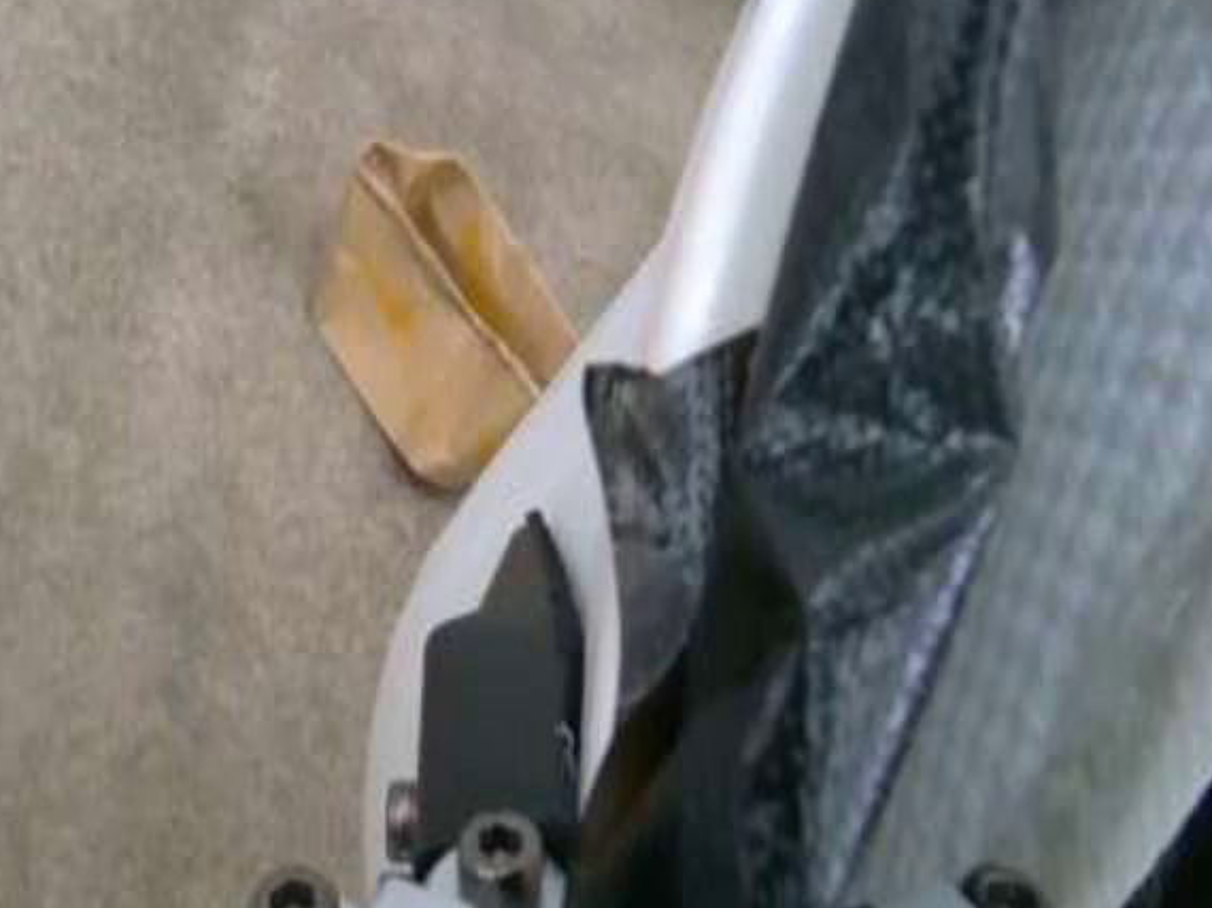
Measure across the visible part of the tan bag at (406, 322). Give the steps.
Actual span ≈ 12.6 cm
Opposite edges: (338, 365), (526, 248)
Apparent span = √((526 − 338)² + (365 − 248)²) = 221 px
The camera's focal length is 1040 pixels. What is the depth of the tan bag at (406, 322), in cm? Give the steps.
Distance from the camera = focal length × actual span ÷ apparent span = 1040 × 12.6 ÷ 221 = 59.3 cm
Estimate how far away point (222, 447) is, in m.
0.55
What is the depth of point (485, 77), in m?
0.84
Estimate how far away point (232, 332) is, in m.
0.59
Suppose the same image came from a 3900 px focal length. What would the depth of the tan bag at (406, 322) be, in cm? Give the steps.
Distance from the camera = focal length × actual span ÷ apparent span = 3900 × 12.6 ÷ 221 = 222.4 cm
